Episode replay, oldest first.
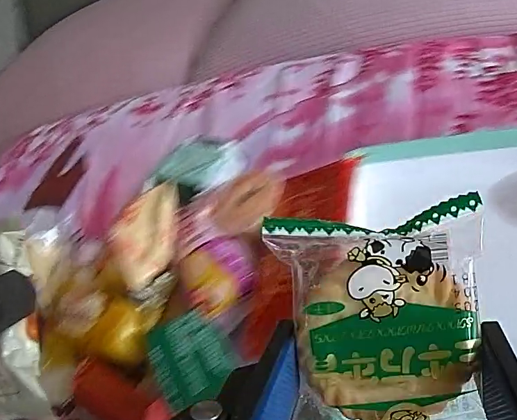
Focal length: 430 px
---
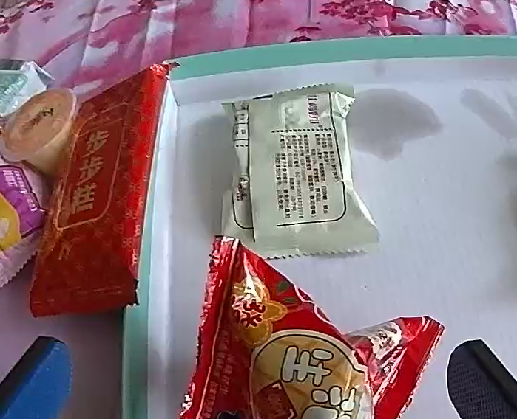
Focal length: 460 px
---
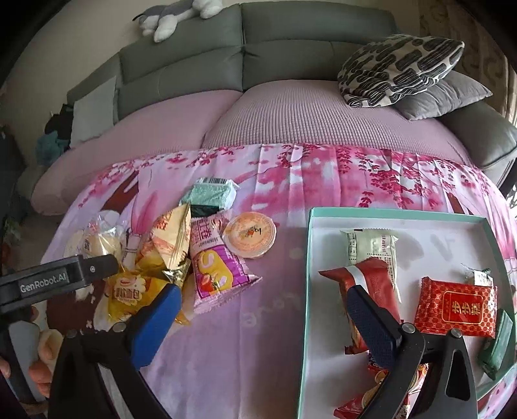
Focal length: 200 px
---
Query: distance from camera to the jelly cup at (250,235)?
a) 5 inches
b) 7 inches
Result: b
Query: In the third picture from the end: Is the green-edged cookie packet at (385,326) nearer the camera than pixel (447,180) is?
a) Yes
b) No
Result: a
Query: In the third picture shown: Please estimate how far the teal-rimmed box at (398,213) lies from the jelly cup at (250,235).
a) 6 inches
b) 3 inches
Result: a
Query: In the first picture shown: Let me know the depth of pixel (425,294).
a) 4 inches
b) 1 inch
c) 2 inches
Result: a
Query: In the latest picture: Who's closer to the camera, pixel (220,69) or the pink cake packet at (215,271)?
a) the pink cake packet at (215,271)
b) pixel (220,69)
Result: a
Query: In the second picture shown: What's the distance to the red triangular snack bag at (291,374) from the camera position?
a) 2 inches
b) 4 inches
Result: b
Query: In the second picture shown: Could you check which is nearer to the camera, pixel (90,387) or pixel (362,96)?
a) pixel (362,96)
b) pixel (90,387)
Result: b
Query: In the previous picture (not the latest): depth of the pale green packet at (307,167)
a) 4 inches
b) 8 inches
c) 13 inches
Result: b
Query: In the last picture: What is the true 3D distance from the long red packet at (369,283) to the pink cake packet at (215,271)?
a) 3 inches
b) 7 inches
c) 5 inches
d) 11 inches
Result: c
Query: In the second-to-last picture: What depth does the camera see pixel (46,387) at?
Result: 4 inches
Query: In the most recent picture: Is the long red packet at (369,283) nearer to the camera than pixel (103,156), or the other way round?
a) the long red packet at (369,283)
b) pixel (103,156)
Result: a
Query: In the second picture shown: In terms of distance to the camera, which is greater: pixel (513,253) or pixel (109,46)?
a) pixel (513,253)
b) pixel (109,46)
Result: b
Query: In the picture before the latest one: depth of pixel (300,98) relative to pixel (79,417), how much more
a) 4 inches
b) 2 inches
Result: b
